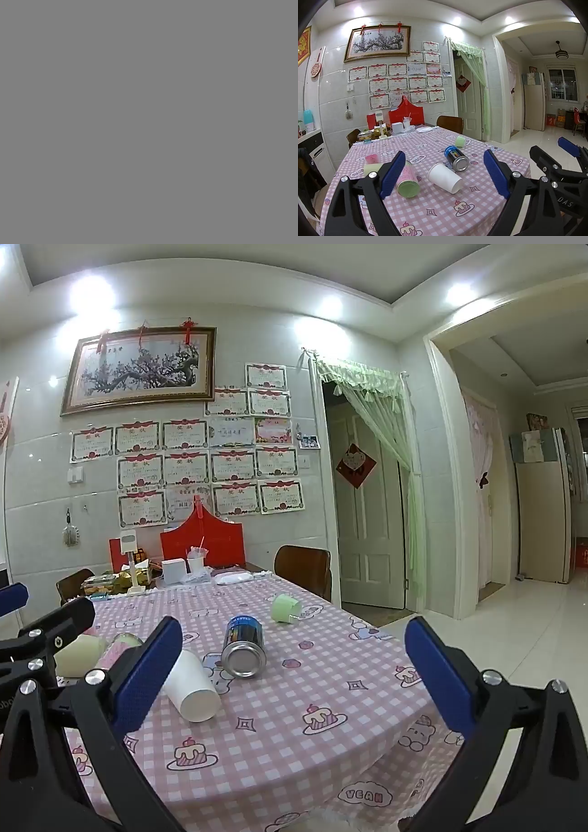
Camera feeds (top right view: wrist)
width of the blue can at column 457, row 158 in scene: 0.06 meters
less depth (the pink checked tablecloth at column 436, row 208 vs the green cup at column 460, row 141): The pink checked tablecloth
